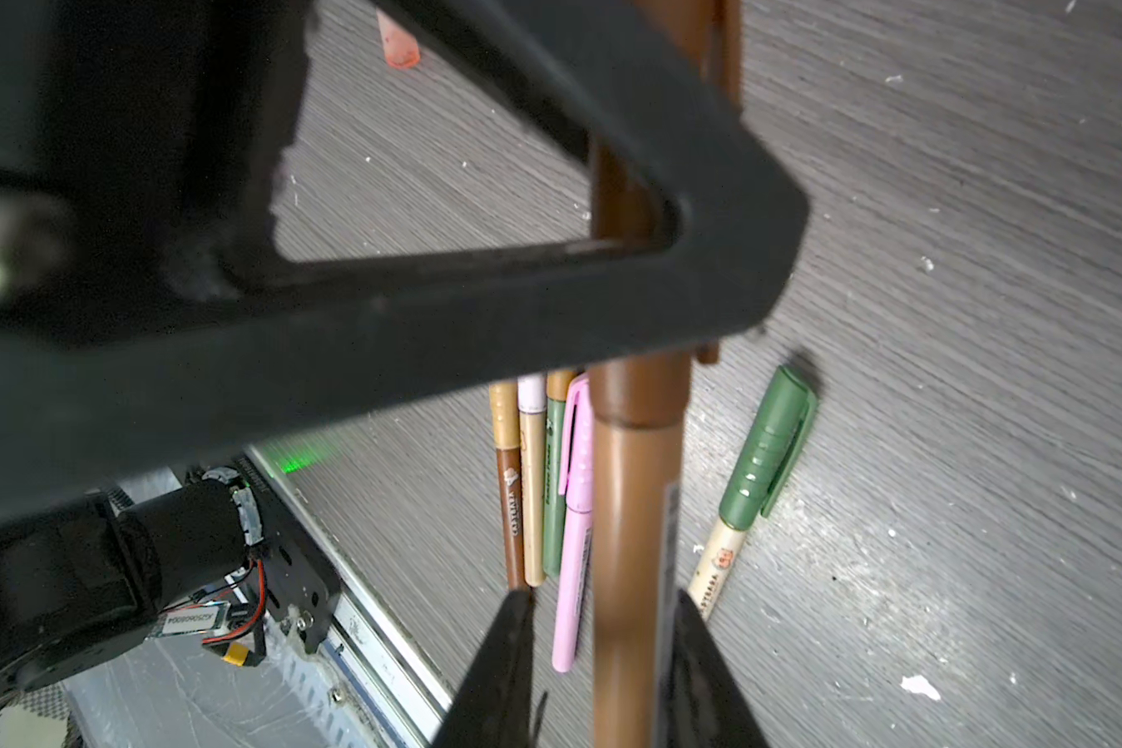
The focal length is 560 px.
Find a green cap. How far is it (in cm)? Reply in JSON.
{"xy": [788, 408], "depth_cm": 18.7}
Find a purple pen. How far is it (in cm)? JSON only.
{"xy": [571, 557], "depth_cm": 24.5}
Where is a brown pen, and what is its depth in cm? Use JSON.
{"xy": [511, 505], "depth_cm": 26.0}
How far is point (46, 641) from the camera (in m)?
0.27
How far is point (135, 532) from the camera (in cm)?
32.7
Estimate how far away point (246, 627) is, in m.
0.37
